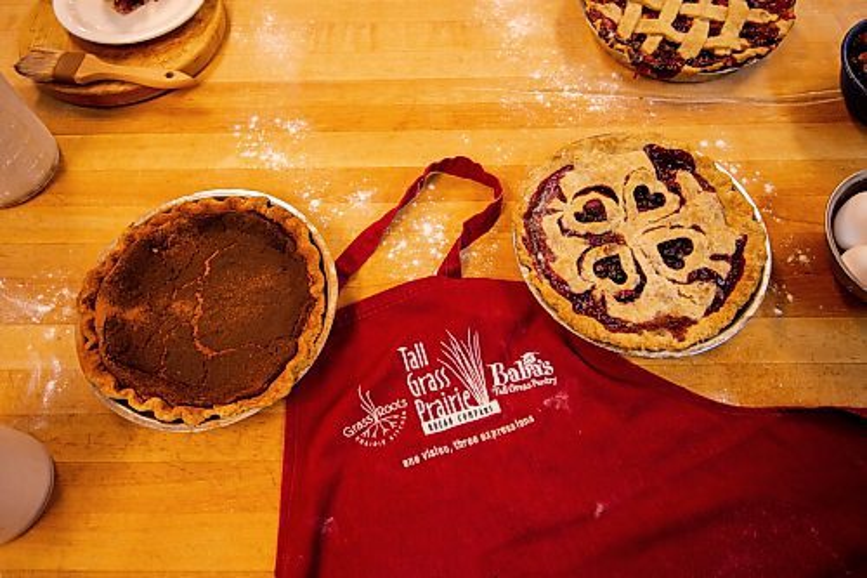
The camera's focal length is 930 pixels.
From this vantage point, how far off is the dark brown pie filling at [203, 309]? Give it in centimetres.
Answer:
83.6 centimeters
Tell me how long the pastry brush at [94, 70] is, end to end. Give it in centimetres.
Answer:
19.2 centimeters
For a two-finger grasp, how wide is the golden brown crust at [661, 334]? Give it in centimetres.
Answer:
22.9 centimeters
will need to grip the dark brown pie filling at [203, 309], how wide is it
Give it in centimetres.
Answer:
20.0 centimeters
